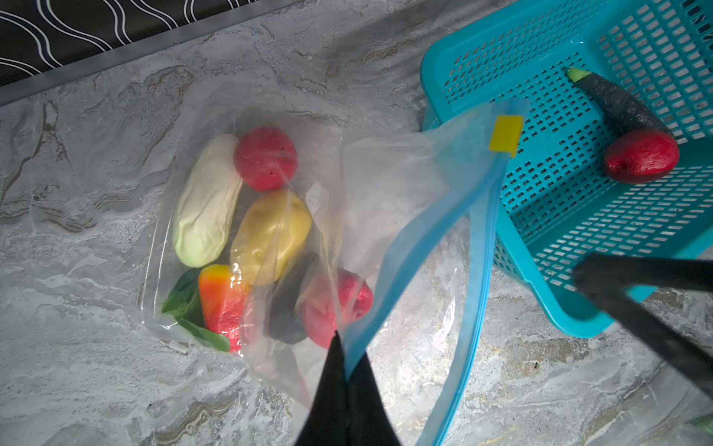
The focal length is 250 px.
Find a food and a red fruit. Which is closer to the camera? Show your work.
Food: pixel (204, 211), depth ~ 23.2 cm
Red fruit: pixel (642, 155), depth ~ 29.0 cm
Compare the depths: 23.2 < 29.0
Closer to the camera: food
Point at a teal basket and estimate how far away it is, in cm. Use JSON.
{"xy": [573, 214], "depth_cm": 32.4}
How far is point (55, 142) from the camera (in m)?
0.272
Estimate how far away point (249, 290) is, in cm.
23.7
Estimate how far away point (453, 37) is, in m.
0.218
